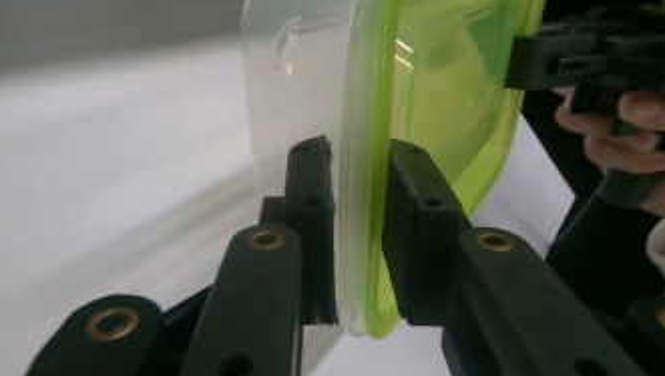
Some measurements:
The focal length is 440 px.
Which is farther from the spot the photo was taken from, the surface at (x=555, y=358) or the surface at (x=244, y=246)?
The surface at (x=244, y=246).
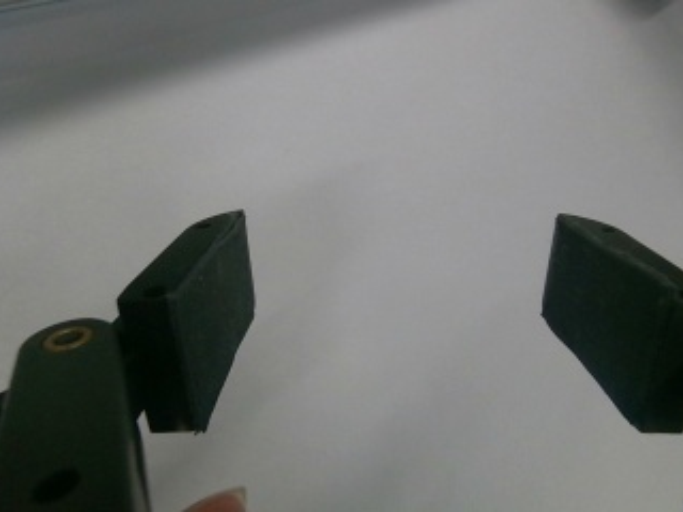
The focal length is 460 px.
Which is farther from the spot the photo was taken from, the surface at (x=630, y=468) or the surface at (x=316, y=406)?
The surface at (x=630, y=468).
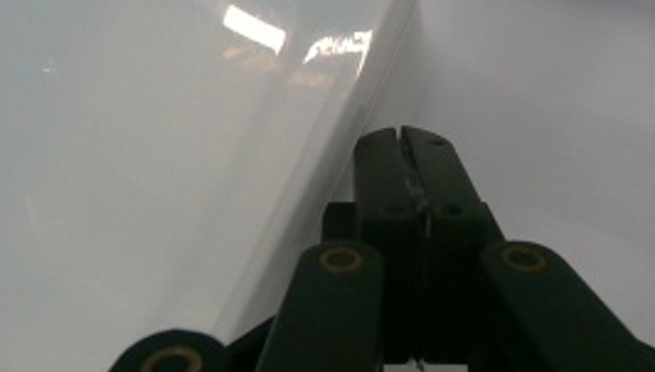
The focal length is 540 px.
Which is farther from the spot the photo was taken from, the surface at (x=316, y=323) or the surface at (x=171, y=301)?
The surface at (x=171, y=301).
